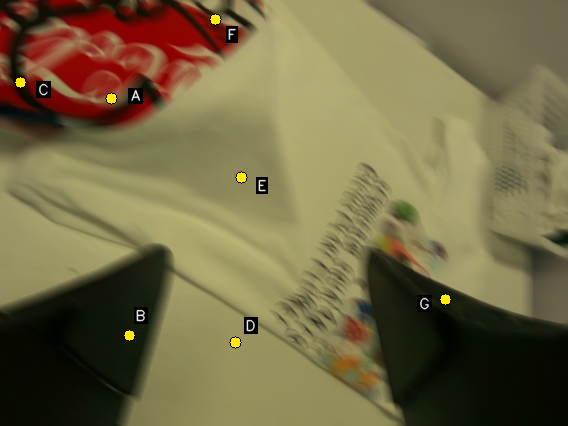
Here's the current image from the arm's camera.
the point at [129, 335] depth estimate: 11.1 centimetres
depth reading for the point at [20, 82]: 23.4 centimetres
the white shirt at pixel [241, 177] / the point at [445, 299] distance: 31.7 centimetres
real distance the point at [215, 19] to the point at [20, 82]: 17.0 centimetres
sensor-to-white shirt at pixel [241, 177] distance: 38.7 centimetres
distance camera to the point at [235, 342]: 39.1 centimetres
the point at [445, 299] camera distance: 8.8 centimetres
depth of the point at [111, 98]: 25.4 centimetres
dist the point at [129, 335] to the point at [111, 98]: 20.4 centimetres
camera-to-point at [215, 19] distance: 31.6 centimetres
